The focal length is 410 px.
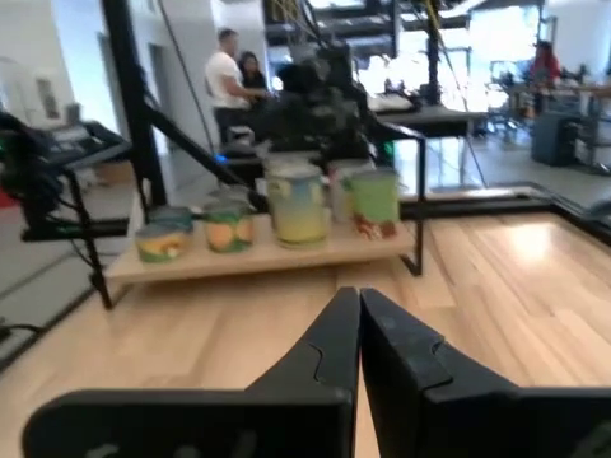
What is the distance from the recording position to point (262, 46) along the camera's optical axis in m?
4.985

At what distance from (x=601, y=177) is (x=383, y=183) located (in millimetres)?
4332

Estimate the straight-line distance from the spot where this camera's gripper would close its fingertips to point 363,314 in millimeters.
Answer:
20

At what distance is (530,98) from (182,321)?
538.7 cm

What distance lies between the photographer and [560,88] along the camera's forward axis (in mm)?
4410

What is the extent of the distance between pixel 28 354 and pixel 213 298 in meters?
0.201

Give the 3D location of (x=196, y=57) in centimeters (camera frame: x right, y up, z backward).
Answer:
(-128.6, 203.0, -495.7)

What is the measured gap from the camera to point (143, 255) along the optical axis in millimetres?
546

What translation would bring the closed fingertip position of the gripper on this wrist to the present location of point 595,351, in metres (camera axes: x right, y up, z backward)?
(0.250, -0.093, -0.255)

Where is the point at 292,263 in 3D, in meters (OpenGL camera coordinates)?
(-0.017, -0.045, -0.534)

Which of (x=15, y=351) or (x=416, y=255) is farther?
(x=416, y=255)

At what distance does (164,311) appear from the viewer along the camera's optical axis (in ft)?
1.677

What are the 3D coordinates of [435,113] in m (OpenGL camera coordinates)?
(0.362, 0.319, -1.133)

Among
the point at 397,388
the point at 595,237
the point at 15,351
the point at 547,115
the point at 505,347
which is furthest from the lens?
the point at 547,115

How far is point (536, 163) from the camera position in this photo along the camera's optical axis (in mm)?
4691

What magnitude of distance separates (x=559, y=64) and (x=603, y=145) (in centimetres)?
120.6

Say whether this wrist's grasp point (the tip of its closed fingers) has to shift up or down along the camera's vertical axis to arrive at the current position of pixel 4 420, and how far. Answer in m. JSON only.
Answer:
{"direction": "down", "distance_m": 0.142}

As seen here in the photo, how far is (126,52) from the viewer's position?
2.272ft

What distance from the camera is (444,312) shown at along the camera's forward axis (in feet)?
1.474

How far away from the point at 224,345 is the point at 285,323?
0.227ft

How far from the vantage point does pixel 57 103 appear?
193.16 inches

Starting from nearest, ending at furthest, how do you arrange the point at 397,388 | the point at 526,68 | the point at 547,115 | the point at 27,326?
the point at 397,388
the point at 27,326
the point at 547,115
the point at 526,68

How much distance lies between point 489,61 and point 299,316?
5374mm

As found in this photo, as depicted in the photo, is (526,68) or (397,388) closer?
(397,388)

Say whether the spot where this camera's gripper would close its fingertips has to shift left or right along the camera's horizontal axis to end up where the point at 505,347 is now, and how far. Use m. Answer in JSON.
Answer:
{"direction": "right", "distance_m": 0.175}

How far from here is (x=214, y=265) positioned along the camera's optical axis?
52.4 cm

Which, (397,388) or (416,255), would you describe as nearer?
(397,388)
